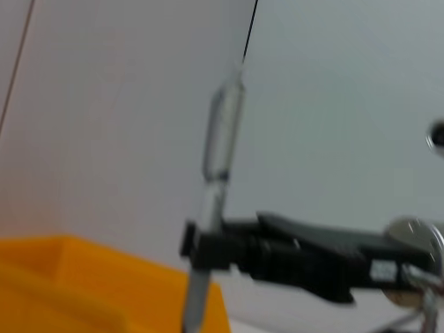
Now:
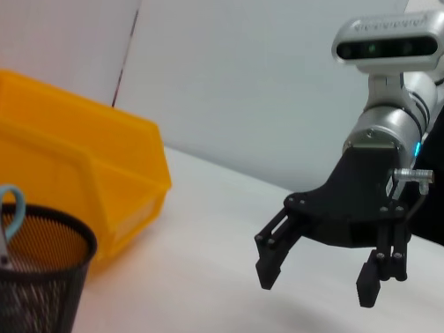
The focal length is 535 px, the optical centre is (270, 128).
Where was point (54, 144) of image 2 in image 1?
[87, 305]
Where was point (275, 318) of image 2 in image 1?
out of view
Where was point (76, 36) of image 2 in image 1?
[148, 203]
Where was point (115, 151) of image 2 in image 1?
[173, 322]
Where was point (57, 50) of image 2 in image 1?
[127, 217]
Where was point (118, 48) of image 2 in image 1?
[195, 216]
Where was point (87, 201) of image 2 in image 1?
out of view
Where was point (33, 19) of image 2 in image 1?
[100, 184]
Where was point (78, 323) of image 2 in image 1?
out of view
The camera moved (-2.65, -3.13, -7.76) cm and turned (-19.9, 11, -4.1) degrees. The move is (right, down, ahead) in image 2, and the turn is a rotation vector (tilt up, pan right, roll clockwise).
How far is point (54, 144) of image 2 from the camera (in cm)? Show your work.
Match in image 1: (87, 305)
Lens distortion: small
Without the rotation = (87, 305) rotated by (19.9, -11, 4.1) degrees = (-32, 102)
Disparity in x = -32 - 54 = -86 px
Pixels from centre = -32 - 270 = -302 px
Depth = (focal length × move right - pixels from centre × move ahead) / disparity = (535 × (-2.65) - (-302) × (-7.76)) / (-86) = (-1417.75 - 2343.52) / (-86) = -3761.27 / (-86) = 43.7 cm
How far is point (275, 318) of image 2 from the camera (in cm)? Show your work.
Match in image 1: out of view, so can't triangulate
Depth ≈ 50.6 cm
